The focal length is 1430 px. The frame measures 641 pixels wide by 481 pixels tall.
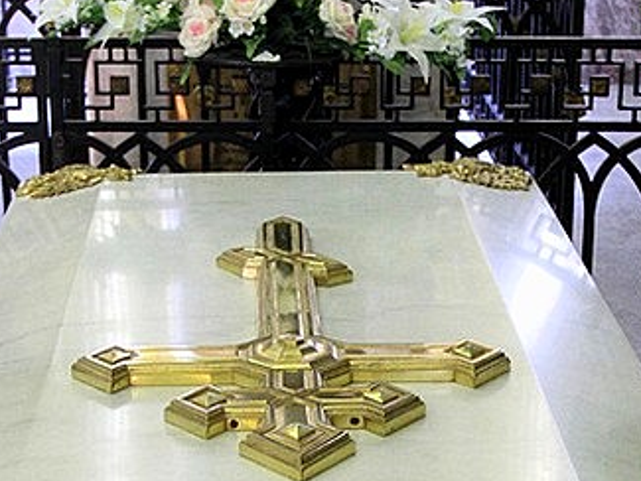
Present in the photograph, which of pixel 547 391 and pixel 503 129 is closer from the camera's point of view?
pixel 547 391

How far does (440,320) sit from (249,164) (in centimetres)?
118

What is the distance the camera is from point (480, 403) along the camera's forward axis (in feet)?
6.42

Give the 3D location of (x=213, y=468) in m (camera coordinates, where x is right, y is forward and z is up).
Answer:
(-0.13, 1.78, -0.28)

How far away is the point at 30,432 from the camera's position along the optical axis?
1869 mm

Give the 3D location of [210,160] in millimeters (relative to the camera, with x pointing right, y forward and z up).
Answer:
(-295, 3832, 214)

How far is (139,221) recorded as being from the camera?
2.64m

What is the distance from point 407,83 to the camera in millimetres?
3955

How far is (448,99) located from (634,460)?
1.65 meters

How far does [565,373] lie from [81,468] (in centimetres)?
70

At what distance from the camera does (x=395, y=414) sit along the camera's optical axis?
1.89 metres

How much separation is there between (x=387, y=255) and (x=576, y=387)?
580mm

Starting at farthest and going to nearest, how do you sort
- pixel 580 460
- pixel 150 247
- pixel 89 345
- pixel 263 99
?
pixel 263 99
pixel 150 247
pixel 89 345
pixel 580 460

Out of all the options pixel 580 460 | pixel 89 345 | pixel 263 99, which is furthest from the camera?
pixel 263 99

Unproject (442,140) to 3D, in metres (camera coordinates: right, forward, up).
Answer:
(0.28, 3.22, 0.22)

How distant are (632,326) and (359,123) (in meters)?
1.49

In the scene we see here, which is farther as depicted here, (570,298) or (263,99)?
(263,99)

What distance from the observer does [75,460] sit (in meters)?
1.80

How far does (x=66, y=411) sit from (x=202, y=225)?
750mm

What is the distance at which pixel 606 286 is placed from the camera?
462 cm

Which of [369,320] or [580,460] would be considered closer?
[580,460]

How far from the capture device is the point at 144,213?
8.82 ft

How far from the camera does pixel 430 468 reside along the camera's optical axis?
1.79 m
